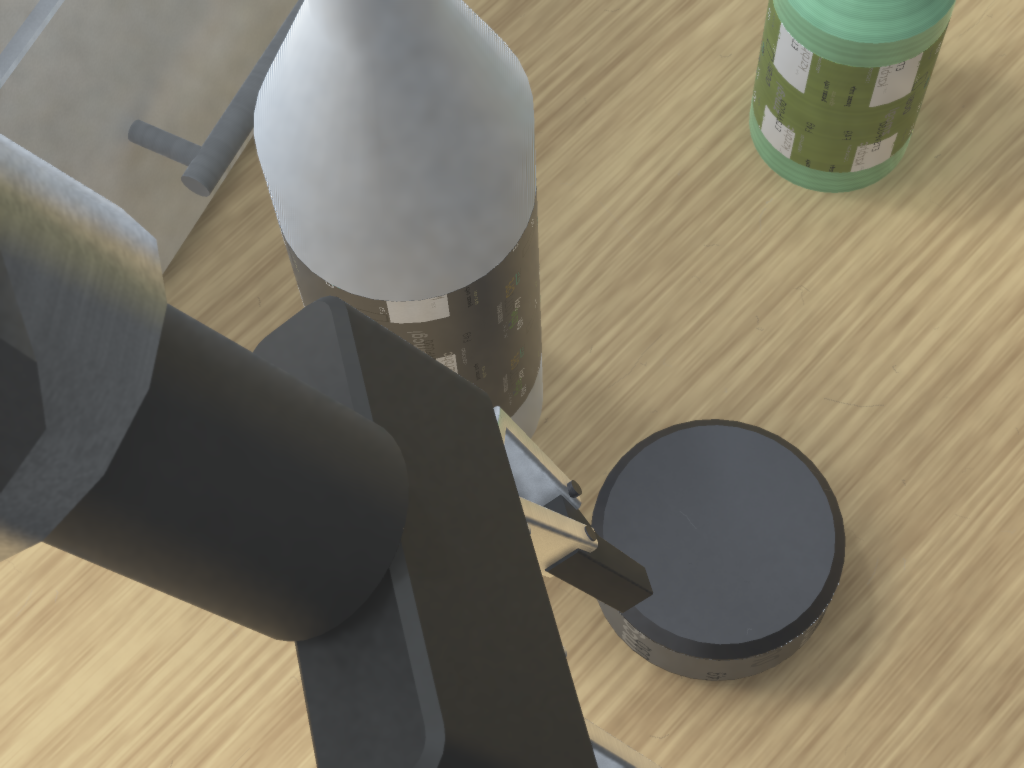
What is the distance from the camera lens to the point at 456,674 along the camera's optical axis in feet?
1.100

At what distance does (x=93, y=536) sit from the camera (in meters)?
0.302

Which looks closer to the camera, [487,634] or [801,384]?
[487,634]

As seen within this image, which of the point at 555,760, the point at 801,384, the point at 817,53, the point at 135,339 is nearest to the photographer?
the point at 135,339

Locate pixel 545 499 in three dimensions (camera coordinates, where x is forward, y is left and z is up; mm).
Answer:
(455, -9, -30)

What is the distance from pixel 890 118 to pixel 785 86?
0.040 metres

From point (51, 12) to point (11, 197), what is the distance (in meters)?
0.262

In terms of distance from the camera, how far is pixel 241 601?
1.075 ft

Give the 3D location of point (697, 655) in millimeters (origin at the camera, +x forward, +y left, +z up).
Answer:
(560, -60, -88)

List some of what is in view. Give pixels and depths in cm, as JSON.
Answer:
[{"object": "can", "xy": [722, 547], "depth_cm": 57.2}]

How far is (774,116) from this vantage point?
0.643m

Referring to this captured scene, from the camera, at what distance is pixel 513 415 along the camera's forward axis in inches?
23.17

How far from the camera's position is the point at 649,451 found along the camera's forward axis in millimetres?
586

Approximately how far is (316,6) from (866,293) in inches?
12.02

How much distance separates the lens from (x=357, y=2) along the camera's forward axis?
0.396 meters

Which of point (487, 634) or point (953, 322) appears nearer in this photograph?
point (487, 634)

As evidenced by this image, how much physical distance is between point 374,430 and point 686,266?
326mm

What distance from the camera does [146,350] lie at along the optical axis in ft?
0.924
